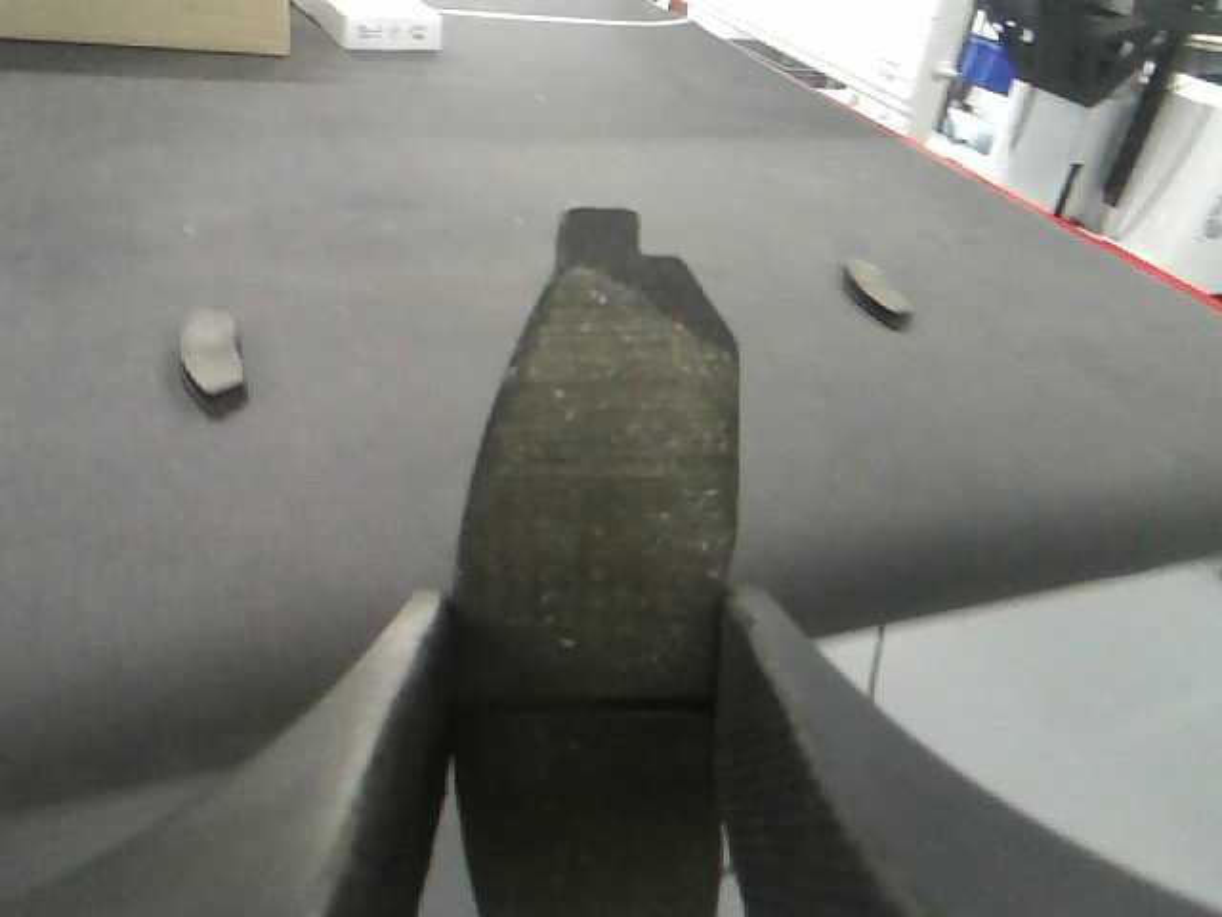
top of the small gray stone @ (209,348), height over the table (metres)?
0.016 meters
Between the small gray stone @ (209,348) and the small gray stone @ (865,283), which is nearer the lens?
The small gray stone @ (209,348)
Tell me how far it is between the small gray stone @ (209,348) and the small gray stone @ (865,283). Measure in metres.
0.538 meters
